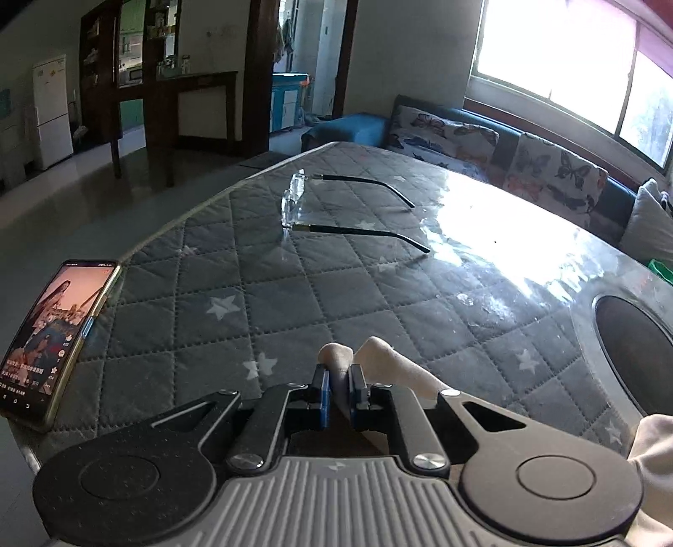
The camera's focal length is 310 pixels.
the cream garment at pixel [378, 358] camera distance: 0.17 m.
viewer distance to the surface at [594, 181]: 1.30 m.
camera depth of the surface at [465, 52]: 1.39 m.
farther object (the surface at [99, 243] | the surface at [580, 234]): The surface at [99, 243].
range the cream garment at pixel [378, 358] to the surface at [193, 107]: 3.06 m.
